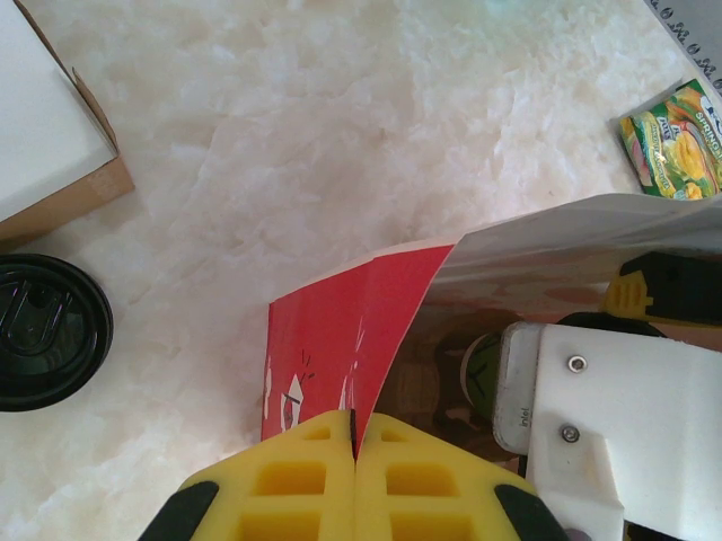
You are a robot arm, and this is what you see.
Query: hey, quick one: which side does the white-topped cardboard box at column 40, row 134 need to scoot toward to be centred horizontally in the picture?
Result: right
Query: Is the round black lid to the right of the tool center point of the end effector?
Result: no
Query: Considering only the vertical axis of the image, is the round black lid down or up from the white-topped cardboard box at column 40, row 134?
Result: down
